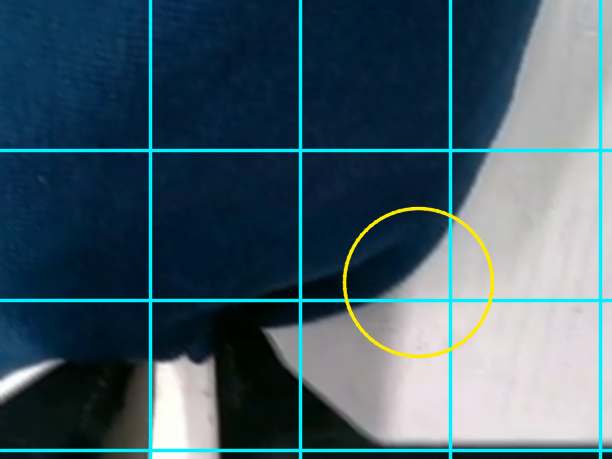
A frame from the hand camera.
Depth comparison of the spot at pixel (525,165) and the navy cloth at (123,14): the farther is the spot at pixel (525,165).
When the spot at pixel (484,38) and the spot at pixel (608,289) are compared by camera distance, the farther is the spot at pixel (608,289).
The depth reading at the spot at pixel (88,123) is 8.7 centimeters.
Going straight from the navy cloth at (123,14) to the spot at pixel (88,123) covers 1.2 centimeters.
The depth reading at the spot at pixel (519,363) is 15.3 centimeters.
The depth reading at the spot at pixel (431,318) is 15.1 centimeters.
